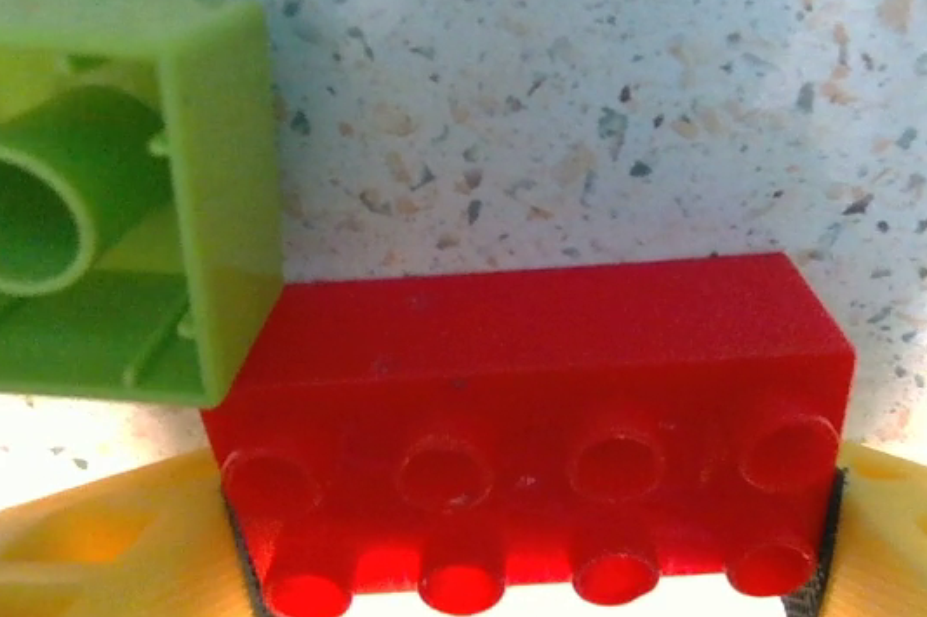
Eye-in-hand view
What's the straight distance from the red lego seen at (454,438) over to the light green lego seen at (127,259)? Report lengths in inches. 1.6 inches
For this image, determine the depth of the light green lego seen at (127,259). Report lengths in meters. 0.072 meters
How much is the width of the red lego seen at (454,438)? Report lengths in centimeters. 3.5 centimeters
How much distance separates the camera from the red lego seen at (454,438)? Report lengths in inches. 2.6 inches
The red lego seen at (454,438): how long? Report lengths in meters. 0.062 meters
